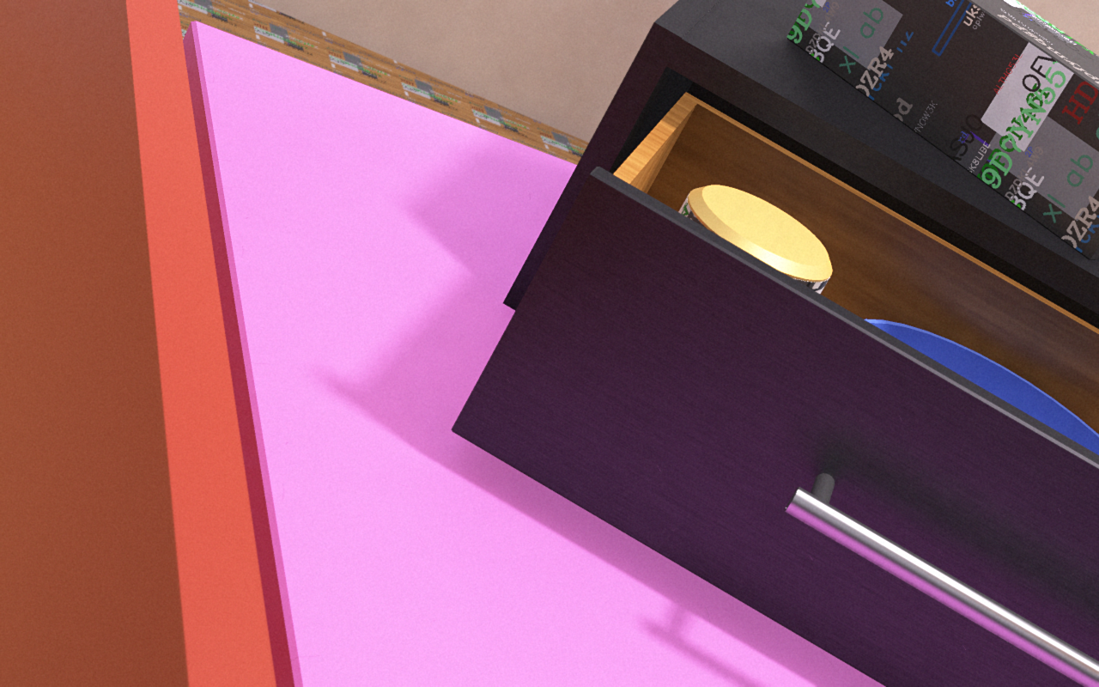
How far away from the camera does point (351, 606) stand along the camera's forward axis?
0.745m

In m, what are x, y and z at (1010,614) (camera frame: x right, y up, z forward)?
(0.171, -0.101, 0.789)

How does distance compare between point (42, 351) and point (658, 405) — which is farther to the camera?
point (658, 405)

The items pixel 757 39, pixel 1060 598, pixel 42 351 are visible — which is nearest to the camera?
pixel 42 351

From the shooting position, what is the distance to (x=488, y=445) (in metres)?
0.854

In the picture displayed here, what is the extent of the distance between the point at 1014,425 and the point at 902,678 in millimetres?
116

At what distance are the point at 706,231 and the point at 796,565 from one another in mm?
138

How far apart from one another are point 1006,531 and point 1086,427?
0.221 m

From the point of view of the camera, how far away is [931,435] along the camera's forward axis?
0.808 meters

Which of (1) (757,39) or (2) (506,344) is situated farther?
(1) (757,39)

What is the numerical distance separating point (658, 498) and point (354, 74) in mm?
3250

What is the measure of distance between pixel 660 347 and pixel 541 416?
58mm

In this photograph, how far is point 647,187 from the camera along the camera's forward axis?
1042 millimetres

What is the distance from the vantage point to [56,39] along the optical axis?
0.859m

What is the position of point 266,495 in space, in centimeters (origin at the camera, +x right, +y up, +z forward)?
(-10.4, -5.6, 78.4)

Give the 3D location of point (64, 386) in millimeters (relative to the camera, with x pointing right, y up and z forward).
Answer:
(-145, -13, 635)

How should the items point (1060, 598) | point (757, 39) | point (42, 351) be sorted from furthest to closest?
1. point (757, 39)
2. point (1060, 598)
3. point (42, 351)

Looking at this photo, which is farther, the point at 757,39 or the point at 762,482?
the point at 757,39

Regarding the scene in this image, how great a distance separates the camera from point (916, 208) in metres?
0.968

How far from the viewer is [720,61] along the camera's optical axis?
968 mm

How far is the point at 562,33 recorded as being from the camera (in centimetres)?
420.5

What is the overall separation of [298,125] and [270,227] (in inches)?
5.30

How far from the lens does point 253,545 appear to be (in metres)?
0.488
